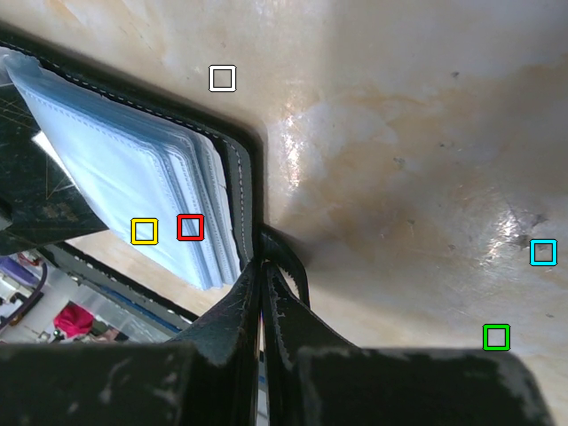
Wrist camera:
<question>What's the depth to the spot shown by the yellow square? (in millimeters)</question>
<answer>~149 mm</answer>
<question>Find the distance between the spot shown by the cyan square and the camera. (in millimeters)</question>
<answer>~75 mm</answer>
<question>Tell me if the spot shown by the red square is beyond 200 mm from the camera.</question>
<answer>no</answer>
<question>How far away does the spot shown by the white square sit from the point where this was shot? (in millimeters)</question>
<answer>~82 mm</answer>
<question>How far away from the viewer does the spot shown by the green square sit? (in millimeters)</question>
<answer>~108 mm</answer>
